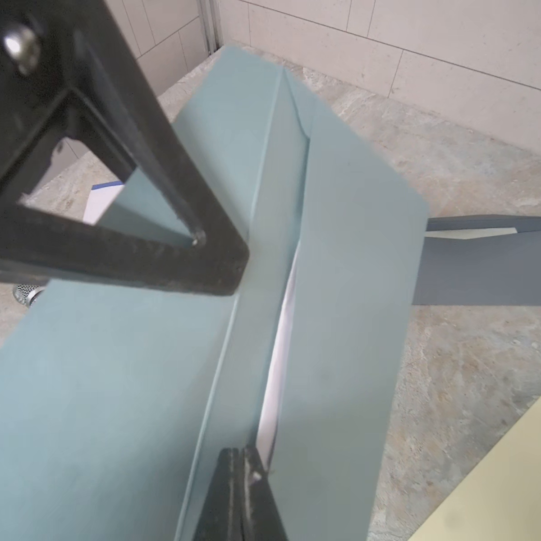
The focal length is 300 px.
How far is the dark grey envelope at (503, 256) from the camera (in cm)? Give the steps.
Real size ≈ 11.2 cm
Edges: (503, 305), (504, 215)
Size in the image = √((504 − 503)² + (305 − 215)²) = 90 px
Depth = focal length × real size ÷ size in the image = 300 × 11.2 ÷ 90 = 37.3 cm
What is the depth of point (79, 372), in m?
0.075
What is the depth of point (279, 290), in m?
0.105
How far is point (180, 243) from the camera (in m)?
0.086
